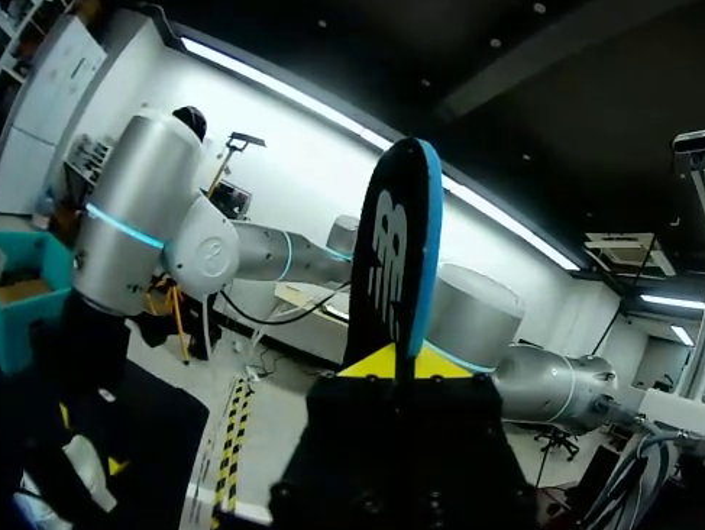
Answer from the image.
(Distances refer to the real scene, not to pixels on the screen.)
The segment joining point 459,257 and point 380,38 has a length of 259 centimetres.
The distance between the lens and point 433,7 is 169 centimetres.
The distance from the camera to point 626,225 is 238 centimetres.
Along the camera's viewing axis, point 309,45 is 263 centimetres out.
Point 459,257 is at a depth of 344 centimetres.
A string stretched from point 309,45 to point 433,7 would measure 148 centimetres.
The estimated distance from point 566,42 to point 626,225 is 240 centimetres.
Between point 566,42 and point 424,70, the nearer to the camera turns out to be point 566,42.
